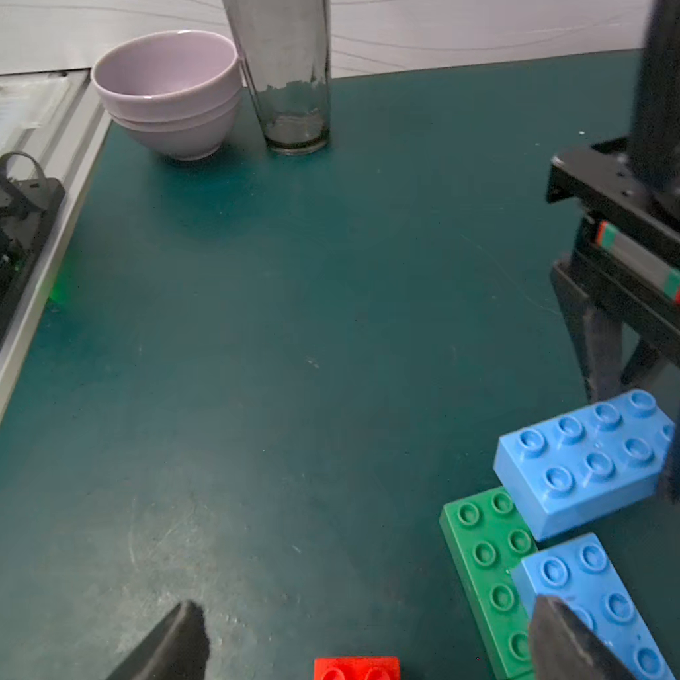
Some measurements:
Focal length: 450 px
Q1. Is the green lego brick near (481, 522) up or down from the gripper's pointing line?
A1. down

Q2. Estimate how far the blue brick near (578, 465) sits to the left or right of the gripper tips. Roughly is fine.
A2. right by 8 cm

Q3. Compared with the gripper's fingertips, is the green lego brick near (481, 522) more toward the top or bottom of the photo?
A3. top

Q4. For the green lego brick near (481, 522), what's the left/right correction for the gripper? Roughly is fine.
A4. right by 5 cm

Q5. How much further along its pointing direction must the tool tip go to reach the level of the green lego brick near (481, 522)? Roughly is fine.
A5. 9 cm

